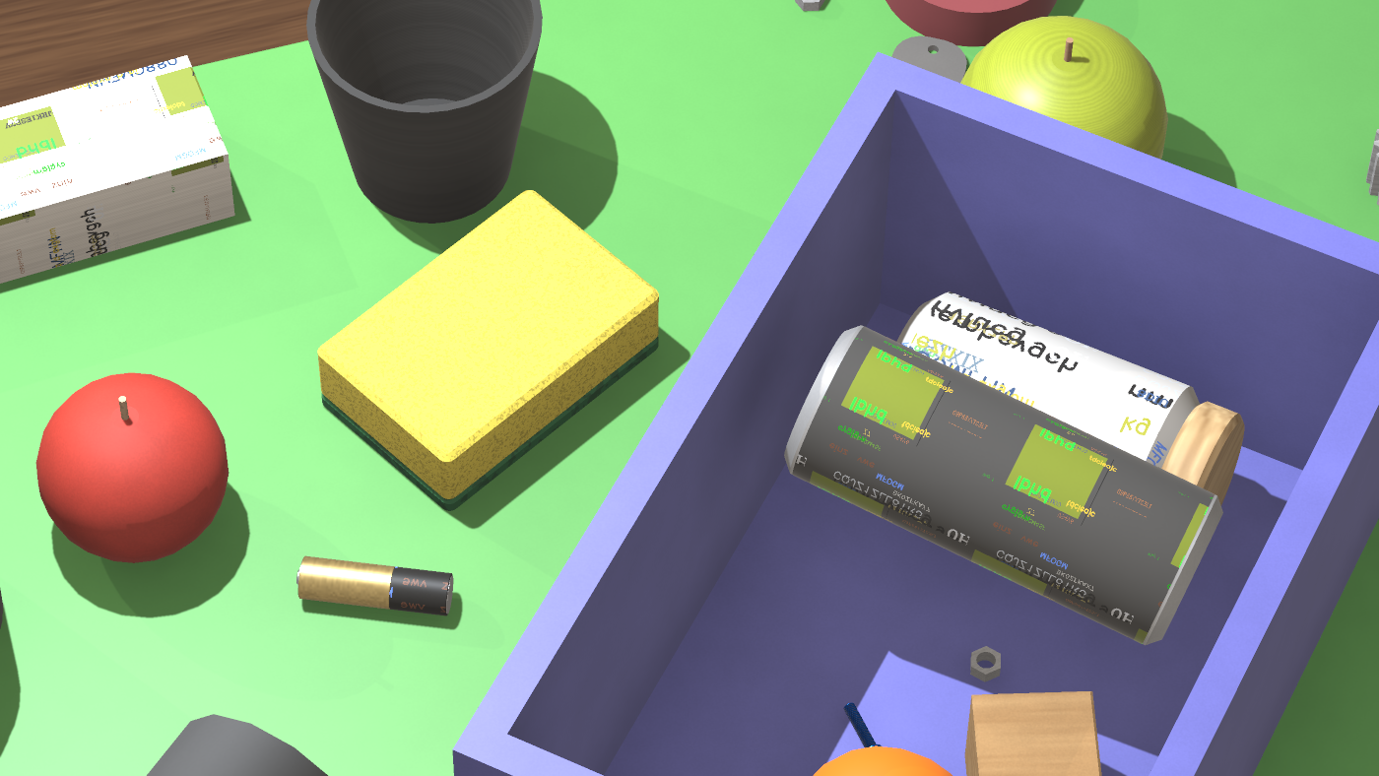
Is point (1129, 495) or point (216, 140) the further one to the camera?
point (216, 140)

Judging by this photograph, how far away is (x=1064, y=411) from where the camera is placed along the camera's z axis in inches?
60.07

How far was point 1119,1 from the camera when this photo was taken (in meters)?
1.72

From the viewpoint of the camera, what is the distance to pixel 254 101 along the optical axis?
1.68 m

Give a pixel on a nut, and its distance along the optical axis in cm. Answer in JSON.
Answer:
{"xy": [986, 656], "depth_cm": 154.2}

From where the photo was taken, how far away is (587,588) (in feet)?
4.66

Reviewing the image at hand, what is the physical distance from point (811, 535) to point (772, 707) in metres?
0.07

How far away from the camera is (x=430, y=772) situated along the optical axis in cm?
152.0

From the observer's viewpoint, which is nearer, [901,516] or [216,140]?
[901,516]

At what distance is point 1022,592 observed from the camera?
5.119 feet

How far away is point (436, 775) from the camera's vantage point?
1.52 metres

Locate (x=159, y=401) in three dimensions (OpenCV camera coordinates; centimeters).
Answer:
(-17.4, 0.4, 153.6)

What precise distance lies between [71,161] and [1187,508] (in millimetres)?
415

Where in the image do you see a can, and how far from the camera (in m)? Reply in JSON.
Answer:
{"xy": [1002, 484], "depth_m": 1.473}

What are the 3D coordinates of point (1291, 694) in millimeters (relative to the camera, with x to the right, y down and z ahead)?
(198, 101, 1540)

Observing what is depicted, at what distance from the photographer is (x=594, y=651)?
1447 millimetres

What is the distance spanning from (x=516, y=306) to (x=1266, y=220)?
0.853 feet

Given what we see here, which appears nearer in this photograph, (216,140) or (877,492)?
(877,492)

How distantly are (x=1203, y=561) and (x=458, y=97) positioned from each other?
321 mm
